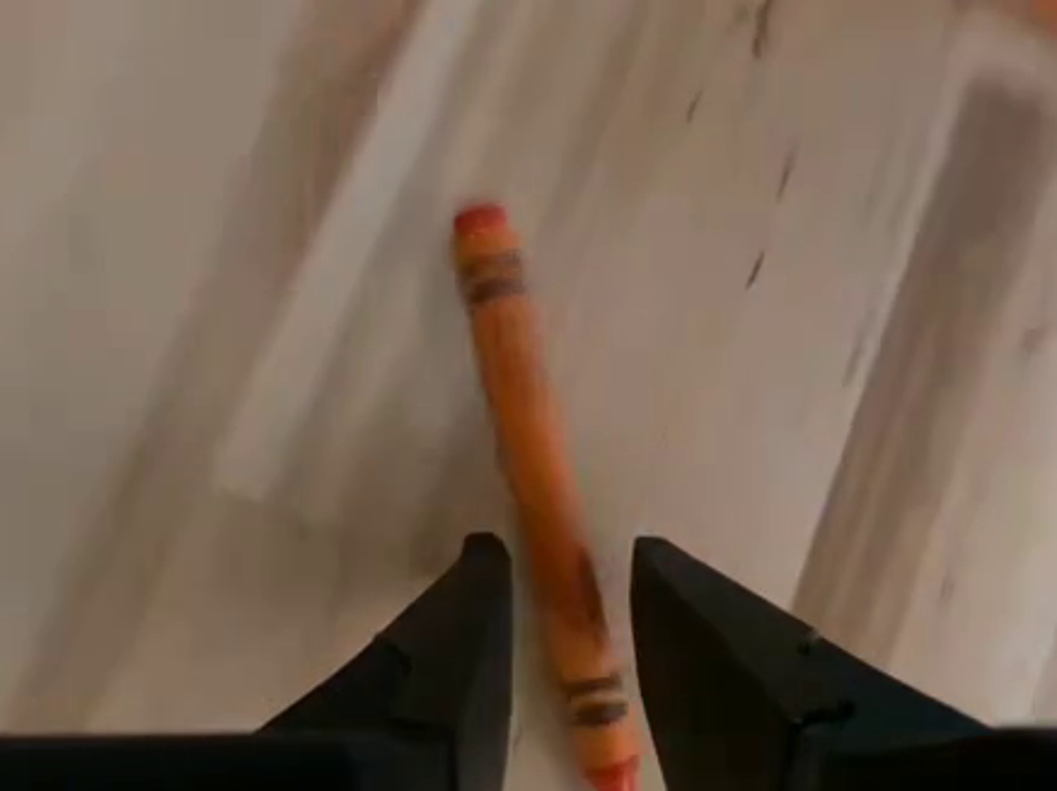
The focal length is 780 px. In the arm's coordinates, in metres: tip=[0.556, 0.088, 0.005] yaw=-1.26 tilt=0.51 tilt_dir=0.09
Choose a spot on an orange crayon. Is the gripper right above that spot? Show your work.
Orange crayon: at (540, 487)
Going straight down, the gripper lands at: (585, 567)
Offset right in the image ≈ -0.006 m
Offset up in the image ≈ 0.010 m
Image right, in the arm's axes = (cos(yaw), sin(yaw)) = (cos(-1.26), sin(-1.26)) = (0.306, -0.952)
Image up, in the arm's axes = (-sin(yaw), cos(yaw)) = (0.952, 0.306)
Move = offset right × image right + offset up × image up = -0.006 × (0.306, -0.952) + 0.010 × (0.952, 0.306) = (0.008, 0.009) m
New position = tip + move = (0.556, 0.088) + (0.008, 0.009) = (0.564, 0.097) m
Distance to move = √(0.008² + 0.009²) = 0.012 m
Lined up (within 0.02 m)? 0.012 < 0.02, so yes
